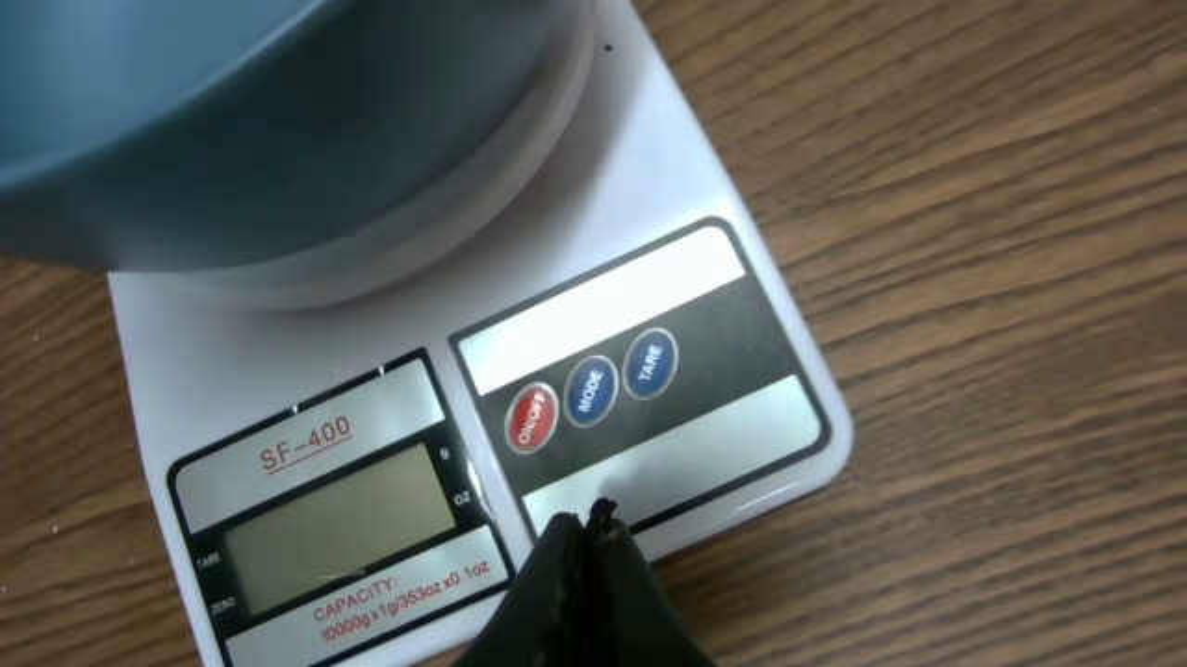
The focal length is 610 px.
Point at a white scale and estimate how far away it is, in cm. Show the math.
Location: (377, 432)
Opposite edges: (157, 514), (750, 218)
Span in pixels = √((750 − 157)² + (514 − 218)²) = 663 px
True span ≈ 15.2 cm
Depth = focal length × true span ÷ span in pixels = 610 × 15.2 ÷ 663 = 14.0 cm
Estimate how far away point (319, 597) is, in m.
0.132
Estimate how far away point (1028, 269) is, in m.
0.143
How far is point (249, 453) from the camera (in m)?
0.138
